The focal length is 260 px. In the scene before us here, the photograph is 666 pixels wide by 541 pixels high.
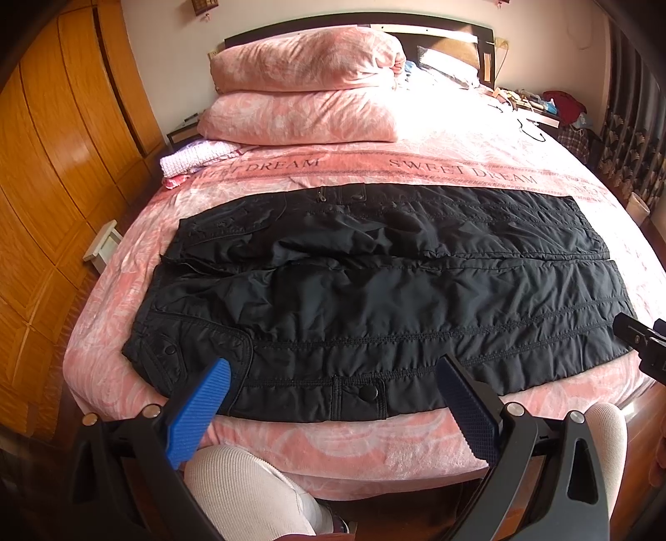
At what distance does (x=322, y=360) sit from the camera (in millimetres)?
280

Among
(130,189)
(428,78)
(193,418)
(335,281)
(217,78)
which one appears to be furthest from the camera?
(130,189)

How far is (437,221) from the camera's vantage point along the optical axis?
0.390 metres

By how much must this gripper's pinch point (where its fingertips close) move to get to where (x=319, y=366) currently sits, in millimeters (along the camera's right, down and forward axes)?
(-13, 59, 145)

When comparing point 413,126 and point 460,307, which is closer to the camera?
point 460,307

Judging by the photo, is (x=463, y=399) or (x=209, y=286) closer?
(x=463, y=399)

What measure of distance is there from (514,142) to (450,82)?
0.851 m

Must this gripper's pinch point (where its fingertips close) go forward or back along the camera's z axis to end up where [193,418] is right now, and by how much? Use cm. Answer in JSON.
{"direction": "back", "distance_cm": 5.8}

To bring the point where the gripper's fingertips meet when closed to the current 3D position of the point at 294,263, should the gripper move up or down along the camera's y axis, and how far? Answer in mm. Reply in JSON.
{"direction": "up", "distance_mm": 62}

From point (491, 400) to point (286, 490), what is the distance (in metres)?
0.266

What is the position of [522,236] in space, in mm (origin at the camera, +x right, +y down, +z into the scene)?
(332, -81, 348)

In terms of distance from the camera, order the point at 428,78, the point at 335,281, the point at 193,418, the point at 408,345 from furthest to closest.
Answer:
1. the point at 428,78
2. the point at 335,281
3. the point at 408,345
4. the point at 193,418

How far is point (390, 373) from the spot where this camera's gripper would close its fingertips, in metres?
0.161

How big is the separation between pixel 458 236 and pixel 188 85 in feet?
7.814

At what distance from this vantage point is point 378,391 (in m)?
0.251

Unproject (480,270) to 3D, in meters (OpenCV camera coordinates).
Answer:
(0.214, -0.018, 0.323)

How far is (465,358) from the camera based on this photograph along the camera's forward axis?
10.25 inches

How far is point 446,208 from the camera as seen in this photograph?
406mm

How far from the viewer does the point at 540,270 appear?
1.016 feet

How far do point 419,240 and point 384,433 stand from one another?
25.6cm

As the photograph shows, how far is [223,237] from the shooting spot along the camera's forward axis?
407mm

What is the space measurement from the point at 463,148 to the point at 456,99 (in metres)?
0.706

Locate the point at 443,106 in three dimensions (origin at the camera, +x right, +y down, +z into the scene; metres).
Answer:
(0.507, -0.796, 0.870)

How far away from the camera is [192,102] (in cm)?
154.2

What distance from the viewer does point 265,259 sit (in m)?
0.358

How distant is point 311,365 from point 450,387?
0.670ft

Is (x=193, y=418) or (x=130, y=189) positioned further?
(x=130, y=189)
